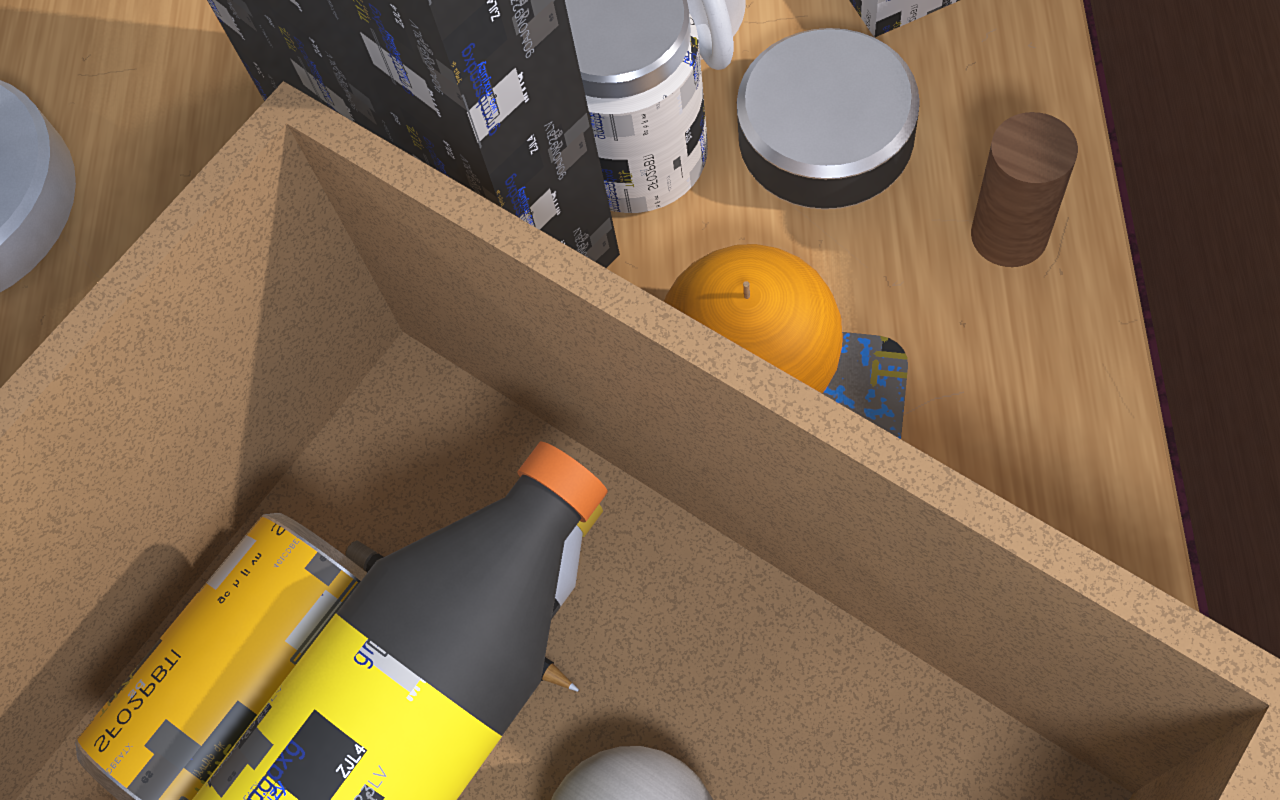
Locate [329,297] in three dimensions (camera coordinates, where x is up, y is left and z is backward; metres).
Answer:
(0.043, 0.131, -0.584)

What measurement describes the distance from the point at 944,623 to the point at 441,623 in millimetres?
188

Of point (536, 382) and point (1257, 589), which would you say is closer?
point (536, 382)

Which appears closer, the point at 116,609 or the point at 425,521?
the point at 116,609

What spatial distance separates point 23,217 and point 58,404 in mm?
232

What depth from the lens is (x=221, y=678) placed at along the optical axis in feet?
1.574

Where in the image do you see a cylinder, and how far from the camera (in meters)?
(1023, 188), 0.581 meters

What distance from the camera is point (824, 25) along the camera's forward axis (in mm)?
706

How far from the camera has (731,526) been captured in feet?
1.897

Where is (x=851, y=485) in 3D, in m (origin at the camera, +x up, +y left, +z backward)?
(-0.028, -0.068, -0.448)

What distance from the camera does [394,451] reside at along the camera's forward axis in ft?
2.058

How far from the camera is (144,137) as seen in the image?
718 millimetres

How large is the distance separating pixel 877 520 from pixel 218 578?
9.37 inches

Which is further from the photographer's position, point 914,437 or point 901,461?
point 914,437

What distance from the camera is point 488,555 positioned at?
0.457m

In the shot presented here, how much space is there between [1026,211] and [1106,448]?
0.108 meters

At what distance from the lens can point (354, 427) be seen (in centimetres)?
63.4

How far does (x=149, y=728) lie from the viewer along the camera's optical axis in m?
0.474
